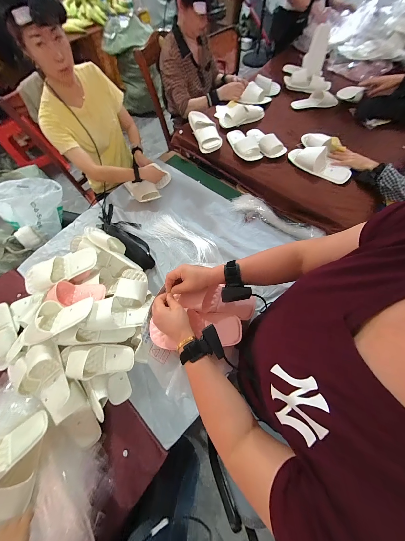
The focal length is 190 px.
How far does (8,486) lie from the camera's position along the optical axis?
50.2 centimetres

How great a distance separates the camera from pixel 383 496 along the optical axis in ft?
0.435

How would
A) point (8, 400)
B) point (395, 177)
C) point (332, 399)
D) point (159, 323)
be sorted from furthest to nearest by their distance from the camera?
point (395, 177), point (8, 400), point (159, 323), point (332, 399)

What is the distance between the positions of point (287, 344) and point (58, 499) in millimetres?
727

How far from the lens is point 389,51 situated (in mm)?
1103

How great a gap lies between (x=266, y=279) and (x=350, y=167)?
0.761 metres

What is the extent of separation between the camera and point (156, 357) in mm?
487

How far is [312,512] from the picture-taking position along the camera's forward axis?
0.166 meters

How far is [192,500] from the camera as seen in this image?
0.823 m

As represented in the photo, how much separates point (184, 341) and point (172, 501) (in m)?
0.881

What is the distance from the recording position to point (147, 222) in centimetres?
92.3

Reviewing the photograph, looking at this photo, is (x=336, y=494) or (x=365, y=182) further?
(x=365, y=182)

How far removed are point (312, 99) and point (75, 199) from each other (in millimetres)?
2094

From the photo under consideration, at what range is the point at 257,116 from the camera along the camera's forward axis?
1027 mm

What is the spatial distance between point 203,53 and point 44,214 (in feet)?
4.292

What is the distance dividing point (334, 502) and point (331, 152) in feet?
3.594

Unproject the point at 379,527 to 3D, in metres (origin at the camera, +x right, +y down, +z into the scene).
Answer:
(0.115, 0.167, 0.126)

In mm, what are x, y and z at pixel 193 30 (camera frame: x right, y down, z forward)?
(-48, -1226, 993)

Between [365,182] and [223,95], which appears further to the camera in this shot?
[223,95]

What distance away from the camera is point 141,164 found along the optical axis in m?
1.032

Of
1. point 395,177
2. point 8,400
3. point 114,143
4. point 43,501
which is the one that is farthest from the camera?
point 114,143

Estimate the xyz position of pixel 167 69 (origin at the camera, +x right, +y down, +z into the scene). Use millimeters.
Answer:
(-188, -1092, 1055)

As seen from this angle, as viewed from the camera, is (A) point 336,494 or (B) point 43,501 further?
(B) point 43,501
